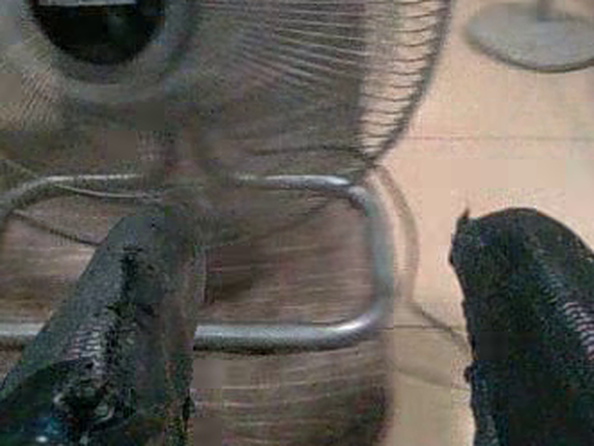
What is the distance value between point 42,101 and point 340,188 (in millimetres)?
241

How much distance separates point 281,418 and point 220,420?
1.98 inches

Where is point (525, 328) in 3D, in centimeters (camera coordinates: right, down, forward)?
(2.4, 1.1, 7.7)

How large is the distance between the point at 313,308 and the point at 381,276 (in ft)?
0.230

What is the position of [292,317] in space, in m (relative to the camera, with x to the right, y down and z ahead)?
(-0.004, 0.082, 0.640)

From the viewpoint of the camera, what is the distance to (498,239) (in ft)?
0.286

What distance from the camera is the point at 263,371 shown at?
612 mm

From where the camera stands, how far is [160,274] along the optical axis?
7.8 cm

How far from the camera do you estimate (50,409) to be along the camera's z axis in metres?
0.062

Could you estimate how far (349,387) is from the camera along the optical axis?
61.1cm

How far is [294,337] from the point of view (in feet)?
2.023

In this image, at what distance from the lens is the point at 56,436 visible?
0.201 feet

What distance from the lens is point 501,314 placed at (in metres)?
0.083

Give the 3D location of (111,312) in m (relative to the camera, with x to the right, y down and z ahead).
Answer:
(-0.018, 0.009, 0.070)

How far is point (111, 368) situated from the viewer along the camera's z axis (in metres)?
0.066
